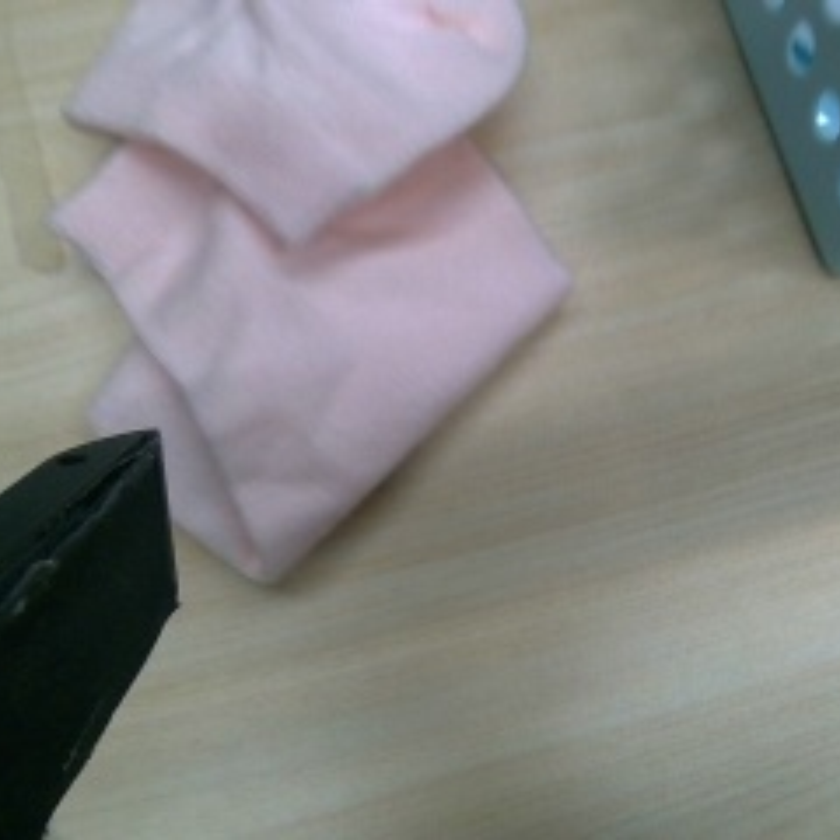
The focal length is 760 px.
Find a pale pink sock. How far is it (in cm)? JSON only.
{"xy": [306, 96], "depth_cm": 13.9}
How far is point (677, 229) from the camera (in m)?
0.17
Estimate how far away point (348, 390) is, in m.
0.14
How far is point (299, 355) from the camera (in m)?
0.14
